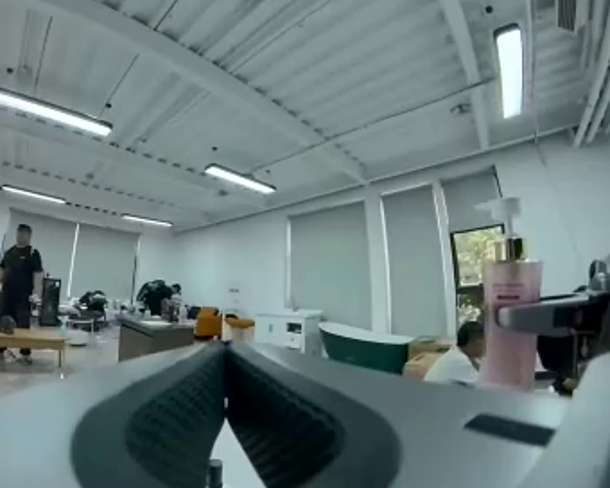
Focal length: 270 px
Input: Check: point [95, 183] nearer than 2.5 m to camera? True or false?
Output: False.
Input: For this image, determine the depth of point [447, 356].
Output: 2.01 m or so.
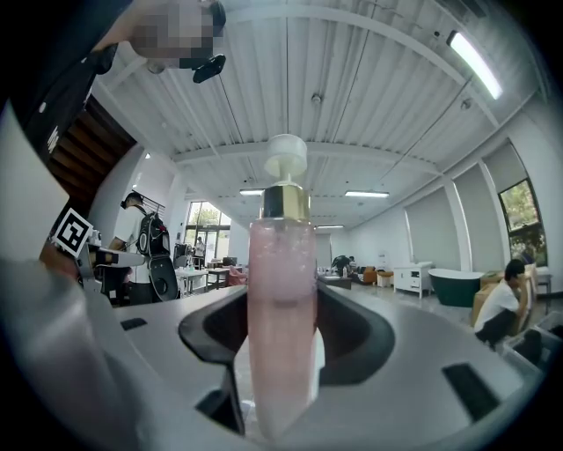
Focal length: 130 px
Input: Check: point [194, 288] nearer than 4.1 m to camera? True or false?
Output: True.
Input: For this image, determine the depth of point [250, 183].
Output: 3.12 m or so.
